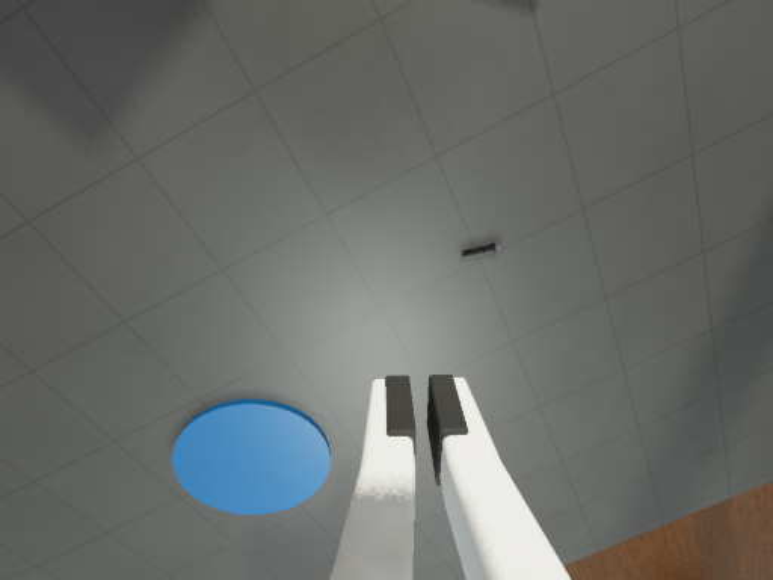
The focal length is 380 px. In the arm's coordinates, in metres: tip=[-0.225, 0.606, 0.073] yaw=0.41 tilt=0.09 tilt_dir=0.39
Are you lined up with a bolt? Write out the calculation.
Bolt: at (492, 246)
Spot straight below the gripper: (384, 280)
Gap right in the picture ≈ 0.051 m
Gap up in the picture ≈ 0.016 m
Picture right, in the arm's axes = (cos(yaw), sin(yaw)) = (cos(0.41), sin(0.41)) = (0.917, 0.399)
Picture up, in the arm's axes = (-sin(yaw), cos(yaw)) = (-0.399, 0.917)
Move = gap right × picture right + gap up × picture up = 0.051 × (0.917, 0.399) + 0.016 × (-0.399, 0.917) = (0.040, 0.035) m
New position = tip + move = (-0.225, 0.606) + (0.040, 0.035) = (-0.185, 0.641) m
Distance to move = √(0.040² + 0.035²) = 0.053 m
Lined up (within 0.02 m)? 0.053 ≥ 0.02, so no
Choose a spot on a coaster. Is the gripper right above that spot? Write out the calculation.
Coaster: at (251, 456)
Spot straight below the gripper: (384, 280)
Gap right in the picture ≈ -0.076 m
Gap up in the picture ≈ -0.101 m
Picture right, in the arm's axes = (cos(yaw), sin(yaw)) = (cos(0.41), sin(0.41)) = (0.917, 0.399)
Picture up, in the arm's axes = (-sin(yaw), cos(yaw)) = (-0.399, 0.917)
Move = gap right × picture right + gap up × picture up = -0.076 × (0.917, 0.399) + (-0.101) × (-0.399, 0.917) = (-0.029, -0.123) m
New position = tip + move = (-0.225, 0.606) + (-0.029, -0.123) = (-0.254, 0.483) m
Distance to move = √((-0.029)² + (-0.123)²) = 0.126 m
Lined up (within 0.02 m)? 0.126 ≥ 0.02, so no
